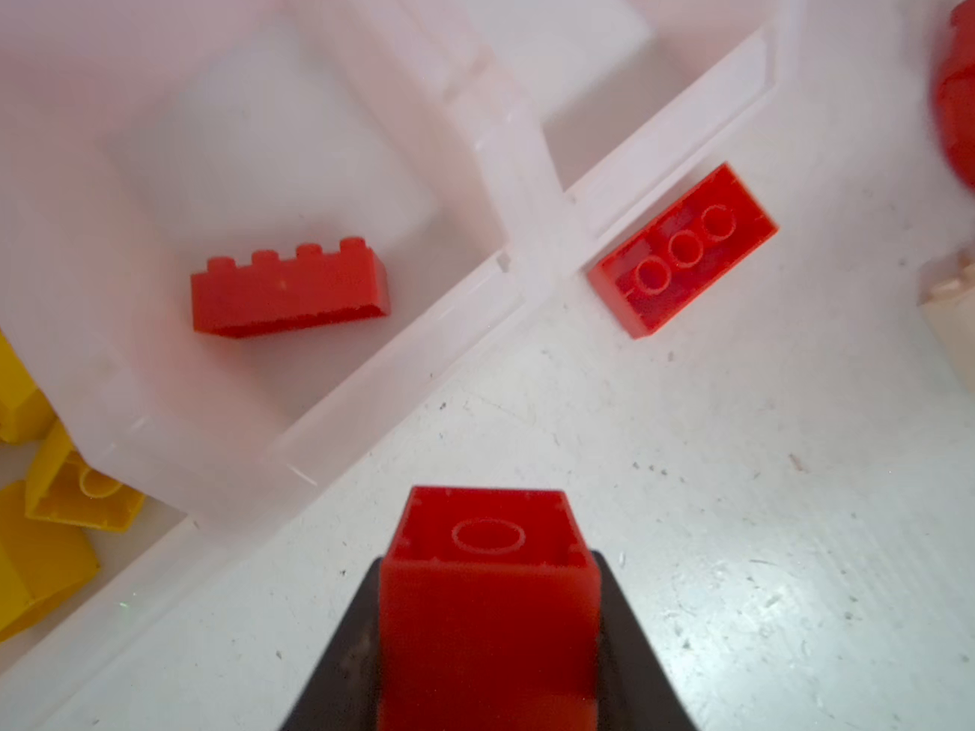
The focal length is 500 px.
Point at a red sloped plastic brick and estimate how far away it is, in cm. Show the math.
Position in the image: (489, 602)
Edge pixels: (379, 624), (598, 627)
Apparent size = sqrt((598 - 379)**2 + (627 - 624)**2) = 219 px
Real size ~ 3.2 cm
Depth = focal length * real size / apparent size = 500 * 3.2 / 219 = 7.3 cm
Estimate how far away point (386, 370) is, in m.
0.160
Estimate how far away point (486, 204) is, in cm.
15.3
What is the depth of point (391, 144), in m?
0.213
